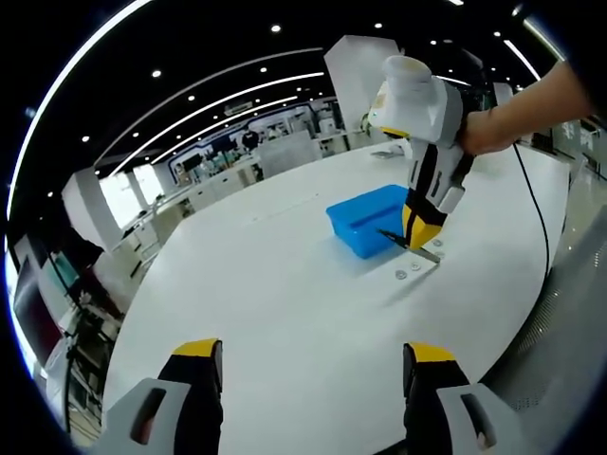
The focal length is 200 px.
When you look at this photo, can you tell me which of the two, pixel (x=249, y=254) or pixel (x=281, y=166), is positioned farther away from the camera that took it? pixel (x=281, y=166)
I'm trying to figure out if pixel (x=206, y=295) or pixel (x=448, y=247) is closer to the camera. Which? pixel (x=448, y=247)
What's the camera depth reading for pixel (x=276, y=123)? approx. 4.616 m
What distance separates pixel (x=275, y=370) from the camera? approx. 0.198 m
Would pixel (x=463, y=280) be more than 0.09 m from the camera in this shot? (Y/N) Y
